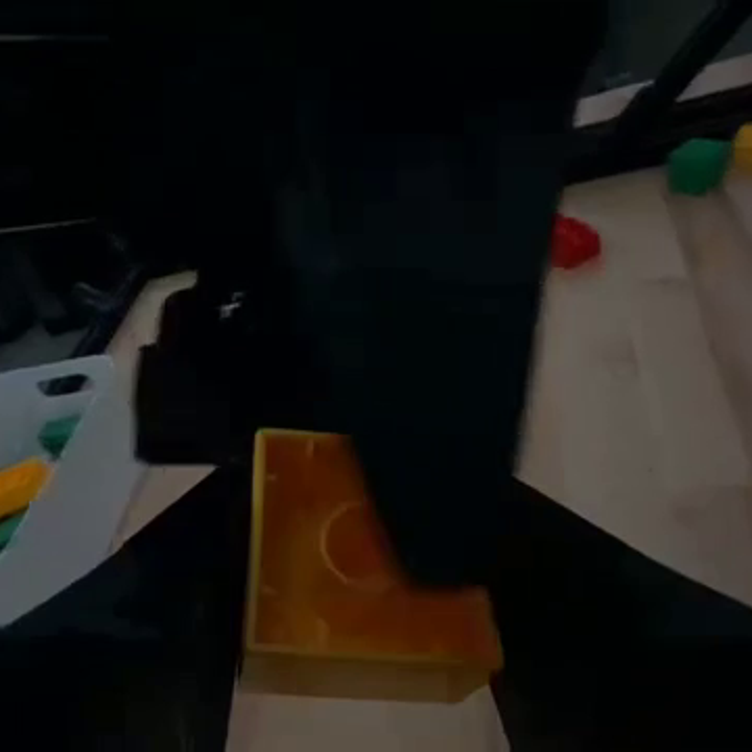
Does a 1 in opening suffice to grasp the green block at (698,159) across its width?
No.

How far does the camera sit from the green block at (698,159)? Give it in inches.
20.6

